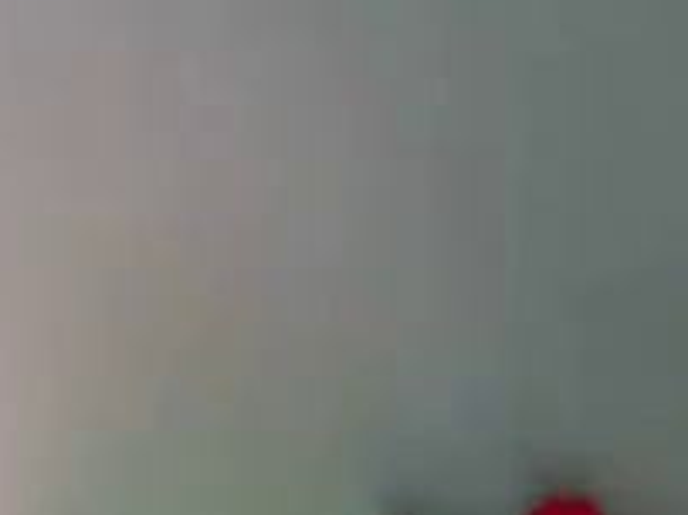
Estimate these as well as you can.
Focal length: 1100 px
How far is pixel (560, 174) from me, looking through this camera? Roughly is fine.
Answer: 7 cm, roughly.
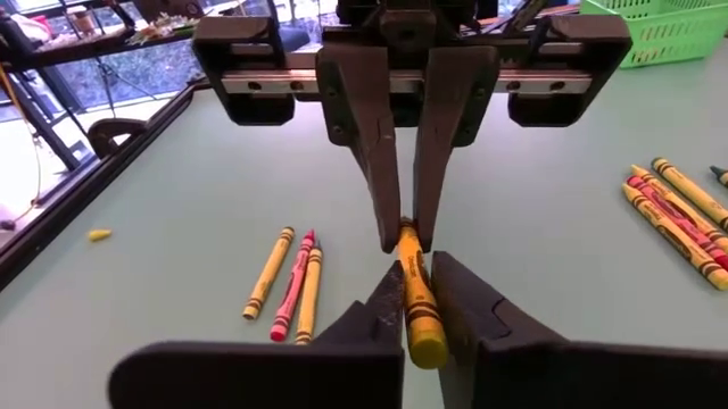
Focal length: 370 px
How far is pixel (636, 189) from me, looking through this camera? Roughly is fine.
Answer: 25 cm, roughly.
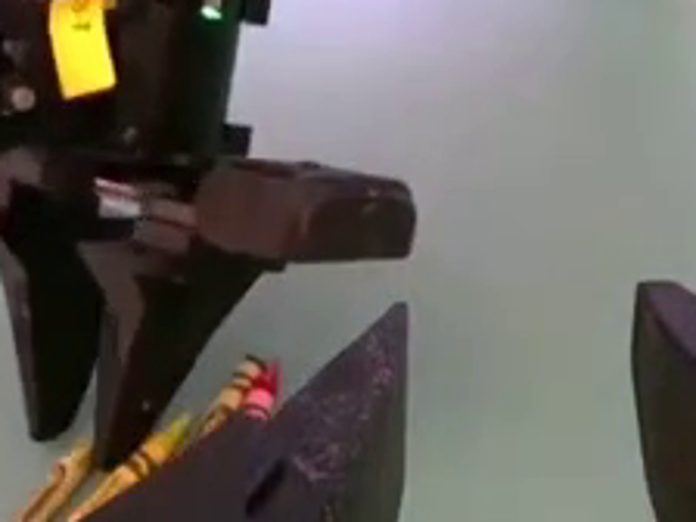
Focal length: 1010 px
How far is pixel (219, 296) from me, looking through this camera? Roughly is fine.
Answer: 28 cm, roughly.
